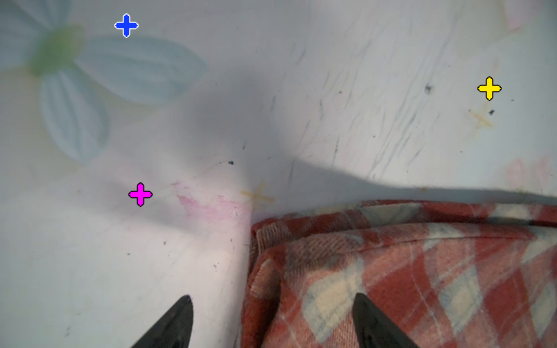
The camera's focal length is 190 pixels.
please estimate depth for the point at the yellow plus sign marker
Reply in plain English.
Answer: Maybe 16.2 cm.
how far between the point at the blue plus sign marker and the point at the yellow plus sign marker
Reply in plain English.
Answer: Somewhere around 26.2 cm.
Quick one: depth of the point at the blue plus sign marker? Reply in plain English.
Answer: Somewhere near 10.0 cm.
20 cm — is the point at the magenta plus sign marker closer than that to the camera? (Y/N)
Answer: Y.
